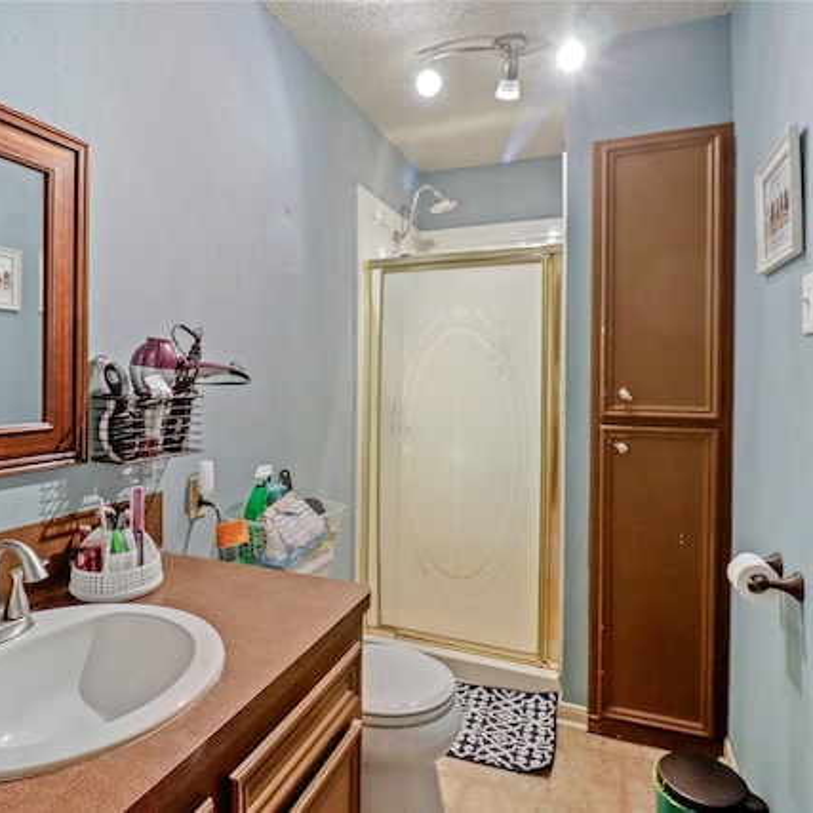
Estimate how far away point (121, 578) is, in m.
1.130
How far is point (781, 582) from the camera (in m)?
1.260
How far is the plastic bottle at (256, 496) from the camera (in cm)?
178.5
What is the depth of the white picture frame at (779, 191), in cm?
137.3
